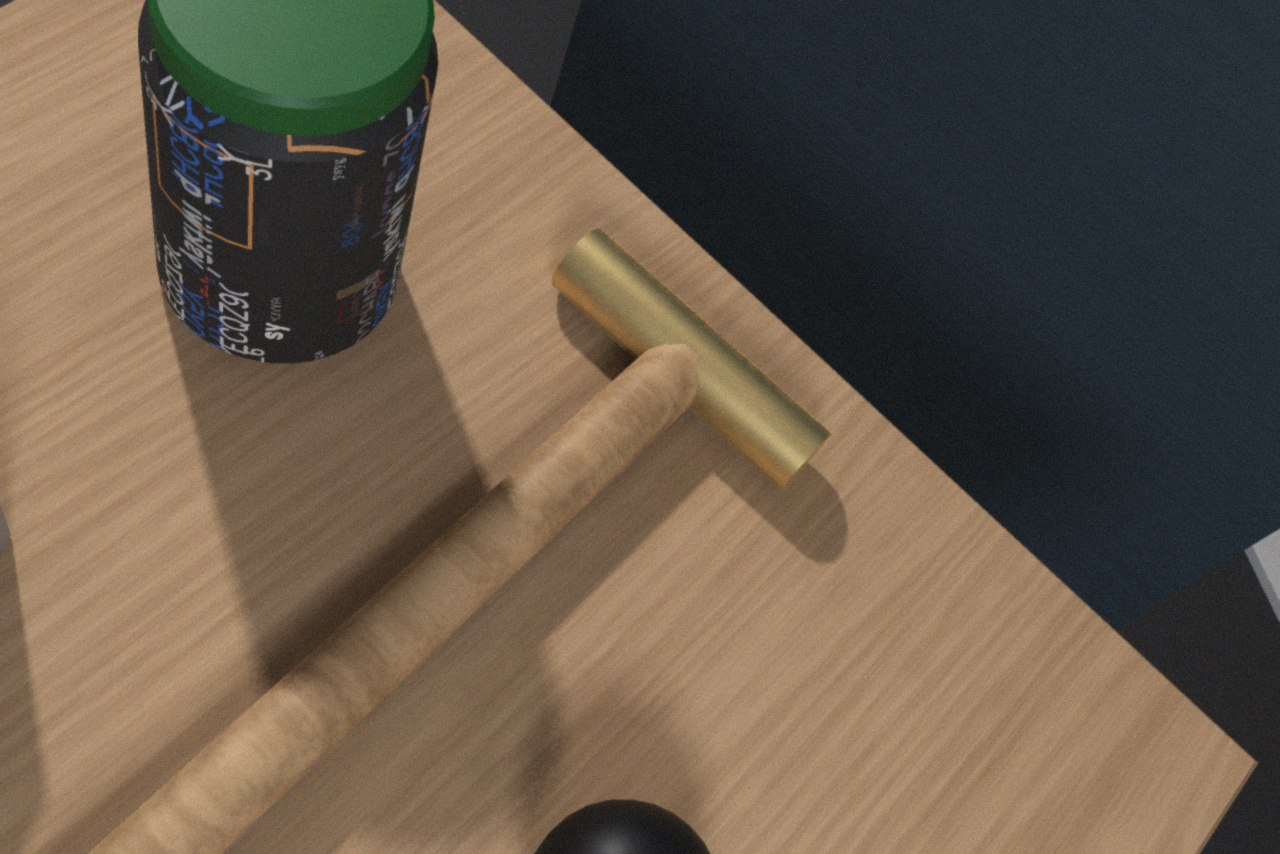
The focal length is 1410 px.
Between the spot at pixel (679, 118) and the hammer at (484, 547), the object deeper in the scene is the spot at pixel (679, 118).
In the real scene, the hammer at (484, 547) and the spot at pixel (679, 118) are separated by 0.548 metres, point to point.
Along the camera's viewing axis, the spot at pixel (153, 654) is 0.421 metres out.
Of the spot at pixel (165, 831) and the spot at pixel (441, 45), the camera is farther from the spot at pixel (441, 45).
Of the spot at pixel (549, 709) and the spot at pixel (794, 225), the one sitting further away is the spot at pixel (794, 225).
Looking through the camera, the spot at pixel (541, 466) is about 0.454 metres away.
In the real scene, the spot at pixel (549, 709) and the spot at pixel (794, 225) are separated by 0.529 metres, point to point.
